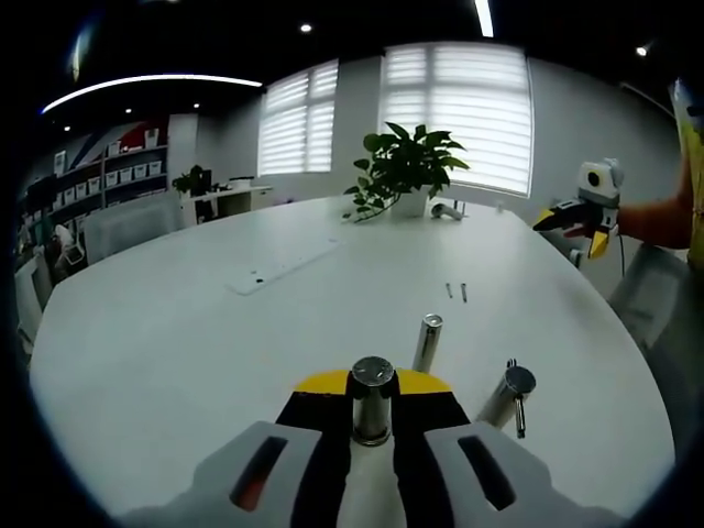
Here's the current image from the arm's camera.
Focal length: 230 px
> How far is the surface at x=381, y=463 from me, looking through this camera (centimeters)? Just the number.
10.2
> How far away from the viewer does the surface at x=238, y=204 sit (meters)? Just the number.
2.803
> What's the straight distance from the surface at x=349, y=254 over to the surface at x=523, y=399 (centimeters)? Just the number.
37.8
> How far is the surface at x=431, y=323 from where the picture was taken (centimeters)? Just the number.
13.9
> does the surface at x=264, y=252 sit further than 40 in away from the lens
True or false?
False.
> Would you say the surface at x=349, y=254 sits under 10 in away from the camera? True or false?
False.
